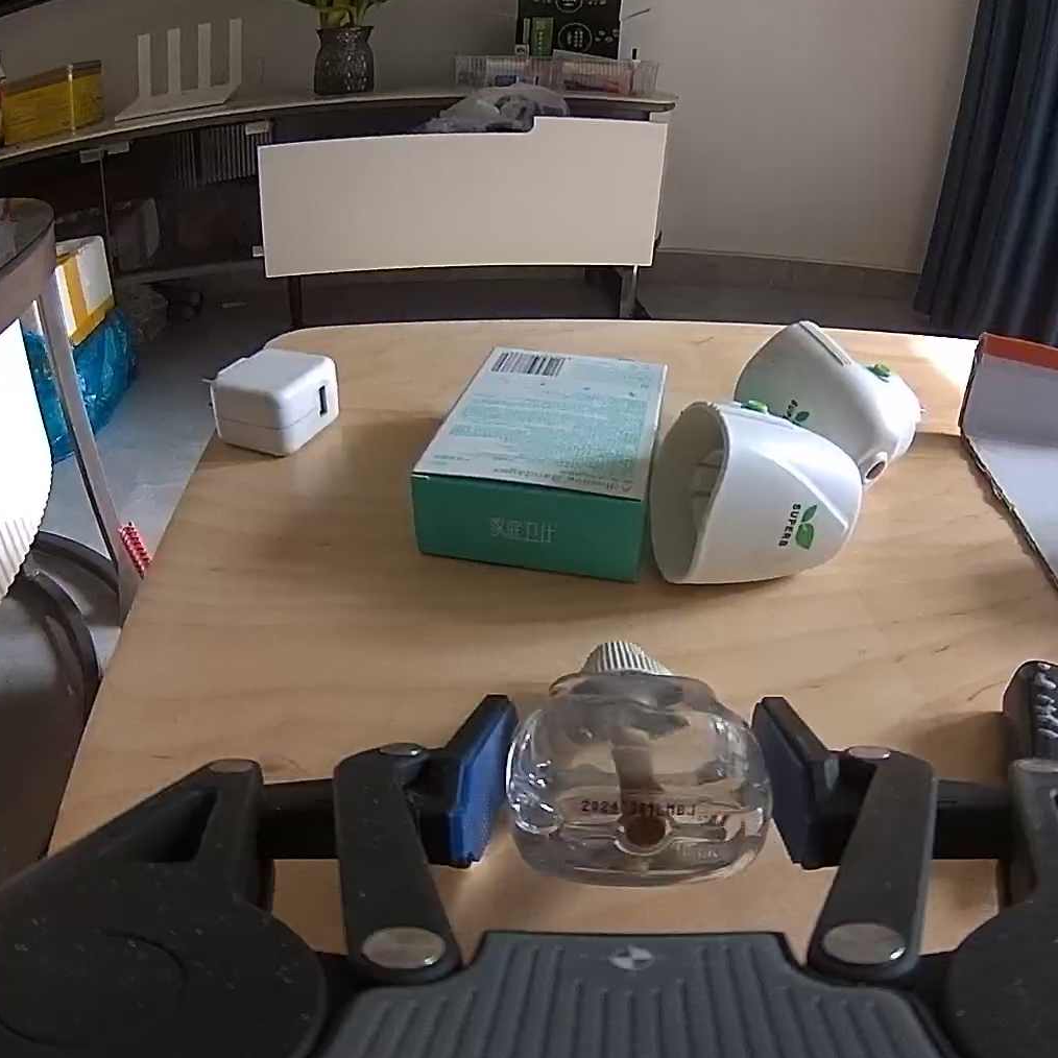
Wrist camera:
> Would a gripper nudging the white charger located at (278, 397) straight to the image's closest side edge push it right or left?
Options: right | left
left
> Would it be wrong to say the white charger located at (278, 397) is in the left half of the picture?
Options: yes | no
no
